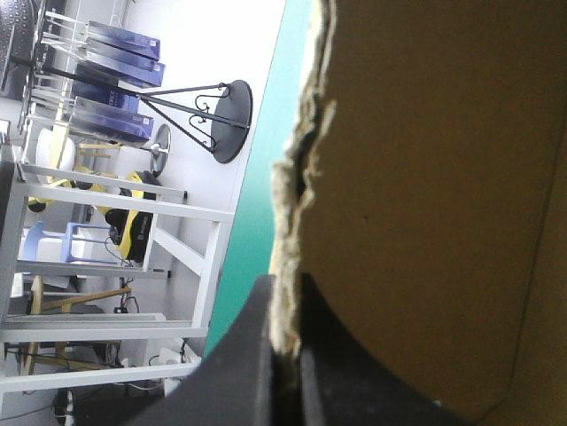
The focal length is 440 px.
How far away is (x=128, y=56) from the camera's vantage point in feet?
8.317

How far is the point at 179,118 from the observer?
141.09 inches

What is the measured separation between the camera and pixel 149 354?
2.913 m

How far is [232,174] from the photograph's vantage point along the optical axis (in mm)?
2780

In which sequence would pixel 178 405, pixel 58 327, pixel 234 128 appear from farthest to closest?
pixel 234 128
pixel 58 327
pixel 178 405

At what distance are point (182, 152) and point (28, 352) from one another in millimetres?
1922

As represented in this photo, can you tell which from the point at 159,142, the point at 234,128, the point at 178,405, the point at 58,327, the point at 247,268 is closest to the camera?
the point at 178,405

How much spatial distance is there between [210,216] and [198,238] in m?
0.716

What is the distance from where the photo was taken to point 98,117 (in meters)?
2.386

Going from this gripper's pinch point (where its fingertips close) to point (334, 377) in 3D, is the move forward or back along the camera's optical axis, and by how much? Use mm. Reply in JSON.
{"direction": "back", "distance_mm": 49}

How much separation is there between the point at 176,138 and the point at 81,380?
2177 millimetres

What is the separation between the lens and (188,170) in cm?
345.8

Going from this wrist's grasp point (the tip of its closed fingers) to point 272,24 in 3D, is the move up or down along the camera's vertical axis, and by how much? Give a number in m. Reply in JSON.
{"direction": "up", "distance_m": 1.035}

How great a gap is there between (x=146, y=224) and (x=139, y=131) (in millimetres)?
1396

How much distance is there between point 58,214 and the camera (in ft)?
15.778

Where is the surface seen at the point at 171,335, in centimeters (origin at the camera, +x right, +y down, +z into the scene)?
(-58.4, 77.4, 237.4)

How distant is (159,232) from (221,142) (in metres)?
0.981

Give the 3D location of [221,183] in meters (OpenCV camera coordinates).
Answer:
(-0.384, -0.054, 2.896)

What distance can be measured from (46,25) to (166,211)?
50.31 inches

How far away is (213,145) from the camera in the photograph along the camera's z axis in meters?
3.101

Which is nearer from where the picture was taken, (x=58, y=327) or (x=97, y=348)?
(x=58, y=327)

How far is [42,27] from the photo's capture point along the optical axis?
236.3 cm

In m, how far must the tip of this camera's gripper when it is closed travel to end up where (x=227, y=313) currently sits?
0.489

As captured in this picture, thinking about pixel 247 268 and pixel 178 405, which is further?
pixel 247 268

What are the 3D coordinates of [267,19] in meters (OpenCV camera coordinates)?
(-0.073, -1.050, 2.699)

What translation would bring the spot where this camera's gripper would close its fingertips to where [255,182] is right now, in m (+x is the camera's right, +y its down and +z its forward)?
(-0.034, -0.043, 0.461)

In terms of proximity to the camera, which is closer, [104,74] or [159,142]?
[104,74]
